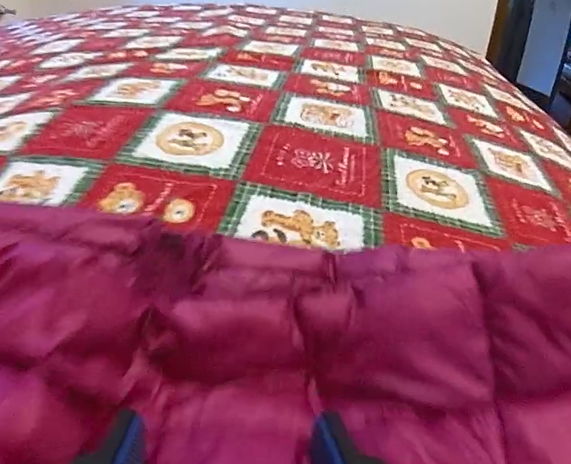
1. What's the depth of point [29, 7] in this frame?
173cm from the camera.
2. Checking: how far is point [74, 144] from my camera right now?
30cm.
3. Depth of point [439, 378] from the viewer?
It's roughly 12cm from the lens.
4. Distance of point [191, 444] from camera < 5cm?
No.
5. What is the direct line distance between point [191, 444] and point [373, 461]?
5cm
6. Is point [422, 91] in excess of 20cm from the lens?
Yes.
